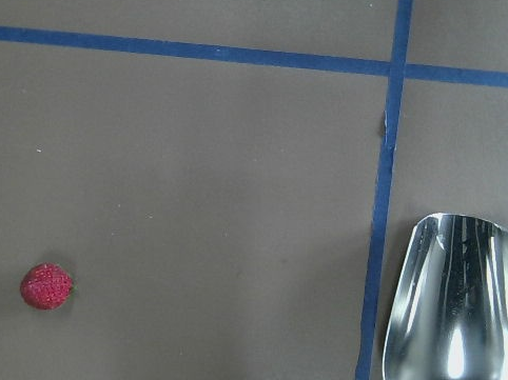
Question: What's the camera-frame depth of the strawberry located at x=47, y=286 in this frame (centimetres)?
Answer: 32 cm.

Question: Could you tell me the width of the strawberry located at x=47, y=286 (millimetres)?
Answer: 31 mm.

